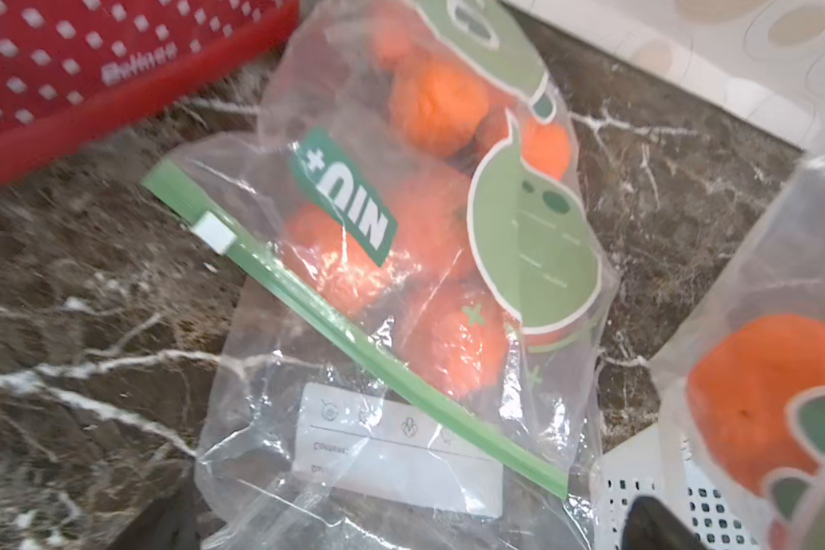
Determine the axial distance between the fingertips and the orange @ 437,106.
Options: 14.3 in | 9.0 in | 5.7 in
9.0 in
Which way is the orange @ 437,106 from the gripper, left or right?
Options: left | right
right
